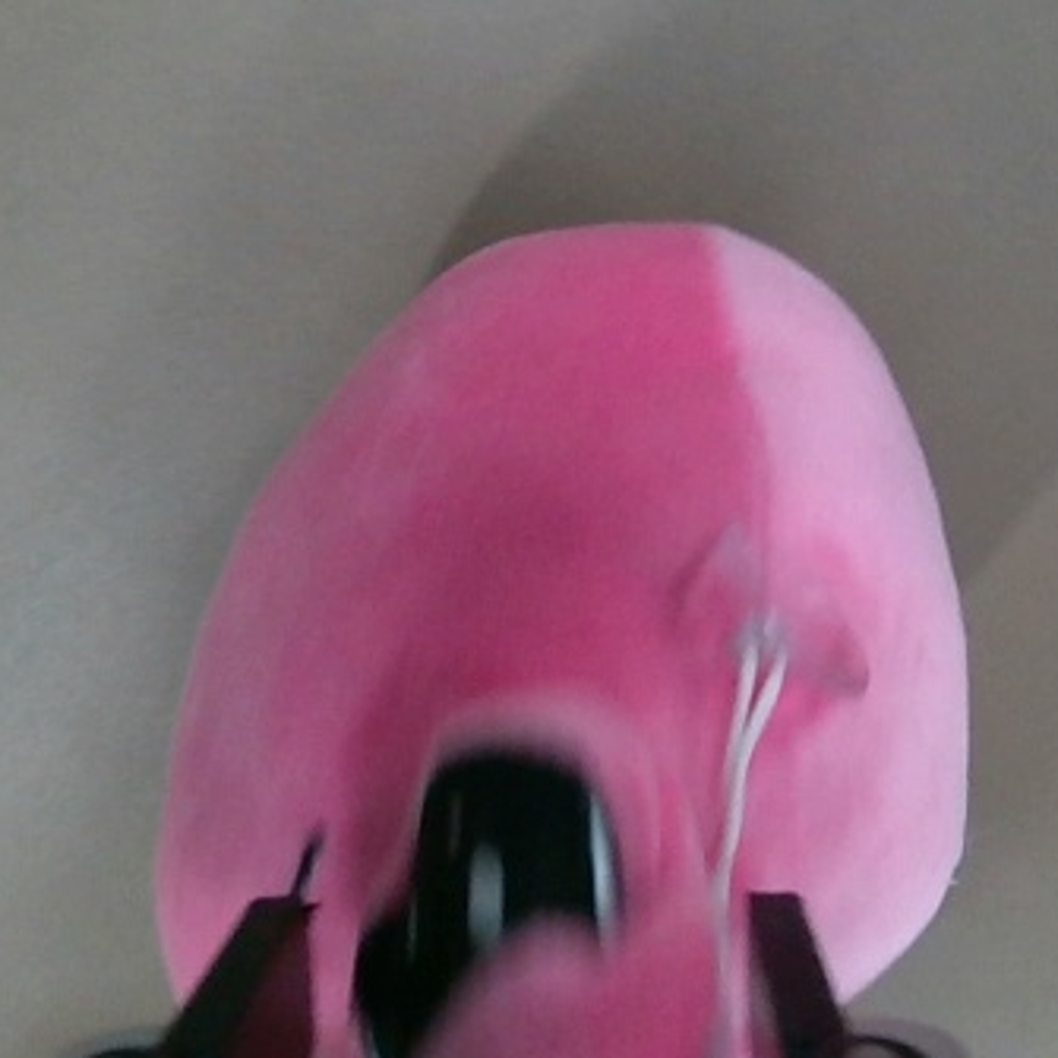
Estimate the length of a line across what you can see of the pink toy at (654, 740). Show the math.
True size ~ 13.5 cm
Opposite edges: (178, 740), (964, 740)
Size in the image = 964 - 178 = 786 px
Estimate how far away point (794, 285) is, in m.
0.220
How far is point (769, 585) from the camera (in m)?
0.179
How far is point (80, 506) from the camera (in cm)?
28.8
